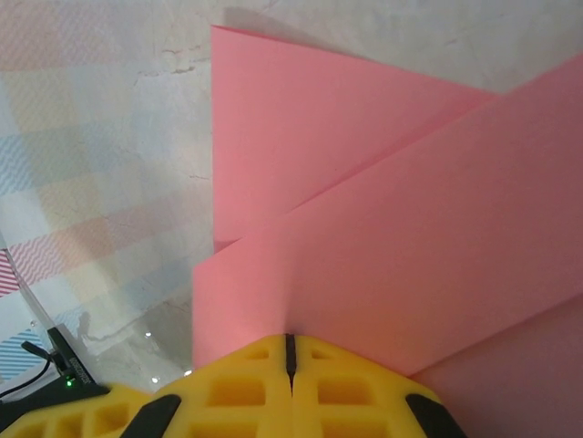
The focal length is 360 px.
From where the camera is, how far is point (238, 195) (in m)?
0.09

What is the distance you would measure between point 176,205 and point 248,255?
0.04 m

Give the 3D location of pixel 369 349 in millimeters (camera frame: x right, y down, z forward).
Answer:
(17, 27, 76)

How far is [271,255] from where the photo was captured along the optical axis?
8.7 cm

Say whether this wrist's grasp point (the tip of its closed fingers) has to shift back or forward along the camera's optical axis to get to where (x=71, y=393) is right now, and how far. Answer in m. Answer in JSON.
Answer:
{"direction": "forward", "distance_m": 0.032}

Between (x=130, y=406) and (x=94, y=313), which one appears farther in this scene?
(x=94, y=313)

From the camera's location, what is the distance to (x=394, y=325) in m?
0.07

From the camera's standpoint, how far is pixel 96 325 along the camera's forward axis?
269 millimetres

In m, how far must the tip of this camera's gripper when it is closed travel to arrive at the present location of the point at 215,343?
0.04

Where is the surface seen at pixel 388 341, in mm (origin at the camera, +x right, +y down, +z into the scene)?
(20, 24, 71)

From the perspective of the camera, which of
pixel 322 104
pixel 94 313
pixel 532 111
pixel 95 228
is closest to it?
pixel 532 111

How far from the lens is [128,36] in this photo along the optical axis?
0.319 feet

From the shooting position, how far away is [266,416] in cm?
5.7

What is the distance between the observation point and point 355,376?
0.229ft

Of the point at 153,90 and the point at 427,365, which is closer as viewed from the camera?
the point at 427,365

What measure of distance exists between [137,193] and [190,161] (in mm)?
44

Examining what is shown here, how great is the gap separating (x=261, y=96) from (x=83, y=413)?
0.12 metres

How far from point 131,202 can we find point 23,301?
2.081 ft

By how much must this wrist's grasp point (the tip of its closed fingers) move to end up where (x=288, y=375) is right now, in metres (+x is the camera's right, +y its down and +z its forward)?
(-0.001, -0.005, -0.023)

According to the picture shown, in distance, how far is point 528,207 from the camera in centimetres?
4.6

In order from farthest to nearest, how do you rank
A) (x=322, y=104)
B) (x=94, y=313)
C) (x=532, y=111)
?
1. (x=94, y=313)
2. (x=322, y=104)
3. (x=532, y=111)

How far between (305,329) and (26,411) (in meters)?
0.10

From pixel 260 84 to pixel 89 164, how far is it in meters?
0.12

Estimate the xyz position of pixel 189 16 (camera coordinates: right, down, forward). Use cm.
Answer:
(-2.2, -4.4, 7.8)

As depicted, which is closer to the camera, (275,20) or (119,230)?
(275,20)

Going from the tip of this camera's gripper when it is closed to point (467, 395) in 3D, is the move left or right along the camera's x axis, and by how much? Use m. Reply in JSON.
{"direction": "right", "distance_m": 0.030}

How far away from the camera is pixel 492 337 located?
0.06 metres
